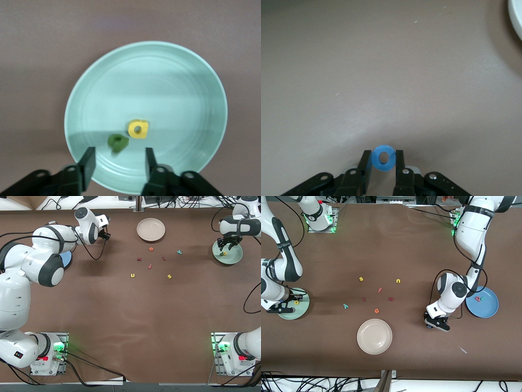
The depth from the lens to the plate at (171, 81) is 0.199 m.
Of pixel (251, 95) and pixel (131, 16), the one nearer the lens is pixel (131, 16).
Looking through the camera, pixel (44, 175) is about 0.105 m away.
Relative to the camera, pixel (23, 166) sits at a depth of 0.212 m.
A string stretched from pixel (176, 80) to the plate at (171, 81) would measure 0.006 m.
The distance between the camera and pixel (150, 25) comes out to 0.183 m.
